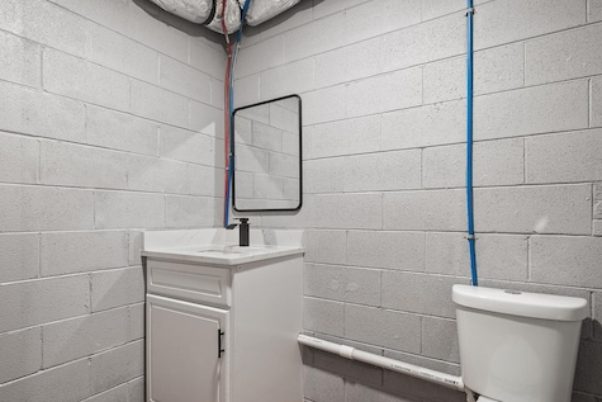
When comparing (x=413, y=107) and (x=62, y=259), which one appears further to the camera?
(x=413, y=107)

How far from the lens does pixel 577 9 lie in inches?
52.4

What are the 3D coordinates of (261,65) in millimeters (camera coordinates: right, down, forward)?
(-248, -814, 2049)

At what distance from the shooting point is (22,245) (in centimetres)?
121

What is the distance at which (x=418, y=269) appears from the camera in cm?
152

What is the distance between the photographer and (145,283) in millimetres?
1633

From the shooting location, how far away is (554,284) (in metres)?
1.29

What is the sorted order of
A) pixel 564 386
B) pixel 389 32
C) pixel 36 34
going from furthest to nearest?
pixel 389 32, pixel 36 34, pixel 564 386

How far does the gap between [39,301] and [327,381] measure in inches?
55.6

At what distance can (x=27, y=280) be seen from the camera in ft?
3.98

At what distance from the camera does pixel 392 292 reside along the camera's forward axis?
157 centimetres

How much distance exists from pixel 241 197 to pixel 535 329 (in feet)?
5.22

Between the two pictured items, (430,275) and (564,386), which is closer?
(564,386)

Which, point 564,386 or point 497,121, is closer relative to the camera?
point 564,386

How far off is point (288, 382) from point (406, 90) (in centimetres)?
157

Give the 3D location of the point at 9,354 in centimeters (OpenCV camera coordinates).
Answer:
(-113, 59, 115)

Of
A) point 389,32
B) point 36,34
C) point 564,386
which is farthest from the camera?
point 389,32

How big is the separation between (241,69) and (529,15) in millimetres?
1472

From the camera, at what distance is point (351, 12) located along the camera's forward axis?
69.8 inches

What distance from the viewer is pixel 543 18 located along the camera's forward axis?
54.2 inches

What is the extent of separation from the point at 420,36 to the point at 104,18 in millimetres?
1468

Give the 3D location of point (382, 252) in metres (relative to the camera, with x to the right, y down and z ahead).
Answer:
(0.39, 0.26, 1.61)

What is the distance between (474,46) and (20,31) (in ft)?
6.02
